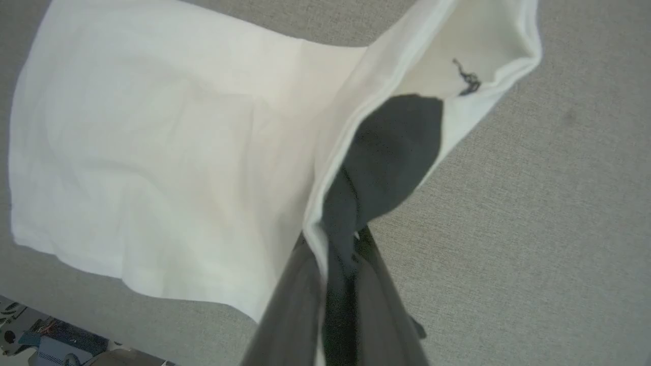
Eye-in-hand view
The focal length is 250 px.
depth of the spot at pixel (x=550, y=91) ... 0.200 m
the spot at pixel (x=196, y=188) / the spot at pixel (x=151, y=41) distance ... 0.116 m
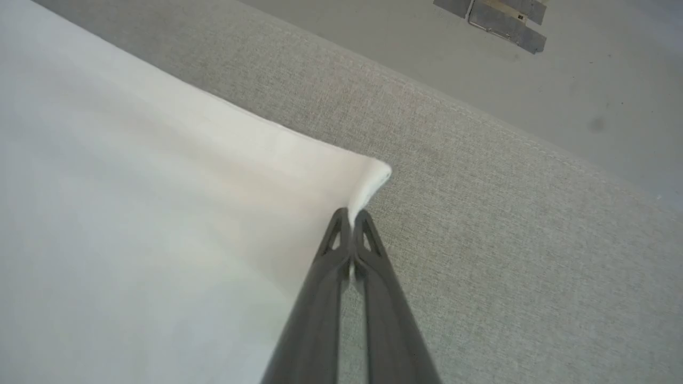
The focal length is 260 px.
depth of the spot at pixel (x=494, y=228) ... 0.152 m
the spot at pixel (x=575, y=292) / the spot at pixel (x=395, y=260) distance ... 0.114 m
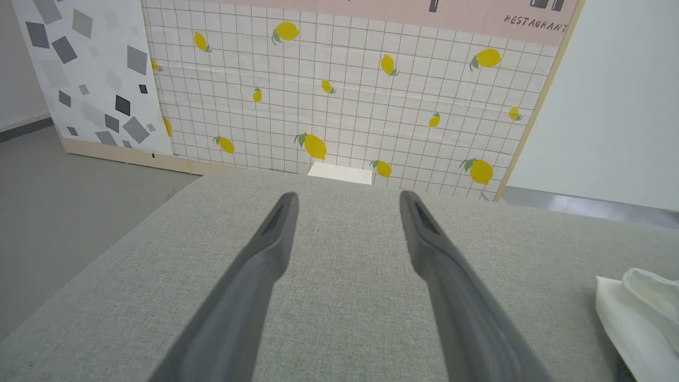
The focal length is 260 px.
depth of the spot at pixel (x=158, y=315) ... 0.214 m
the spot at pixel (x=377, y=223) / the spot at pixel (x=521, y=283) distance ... 0.170 m
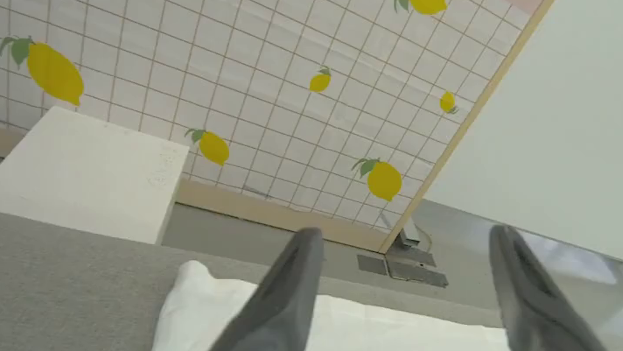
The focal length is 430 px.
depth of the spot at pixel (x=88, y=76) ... 0.777 m
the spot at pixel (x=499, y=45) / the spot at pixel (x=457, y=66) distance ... 0.083 m
